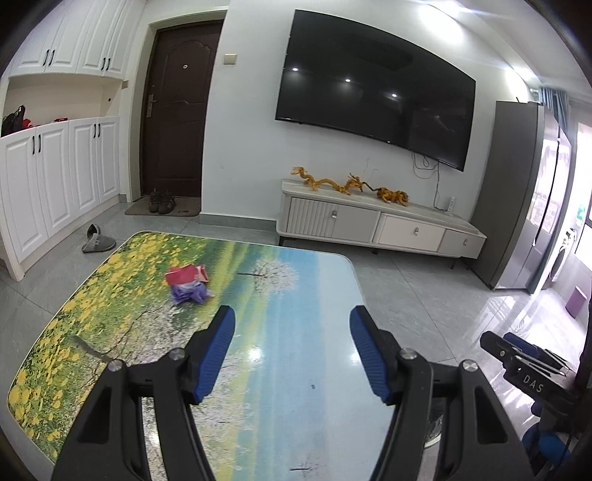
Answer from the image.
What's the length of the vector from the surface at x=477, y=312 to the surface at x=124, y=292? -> 1.82 meters.
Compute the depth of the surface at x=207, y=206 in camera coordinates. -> 1.62 meters.
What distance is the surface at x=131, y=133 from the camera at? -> 1.61 meters.
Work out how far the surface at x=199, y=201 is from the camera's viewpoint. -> 2.07 meters.
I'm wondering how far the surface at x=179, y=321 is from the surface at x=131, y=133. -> 2.30 meters.
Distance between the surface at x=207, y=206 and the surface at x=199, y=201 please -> 0.54 meters.
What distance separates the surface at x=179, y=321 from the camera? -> 0.31 meters.
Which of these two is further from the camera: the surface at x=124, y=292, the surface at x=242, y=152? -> The surface at x=242, y=152.
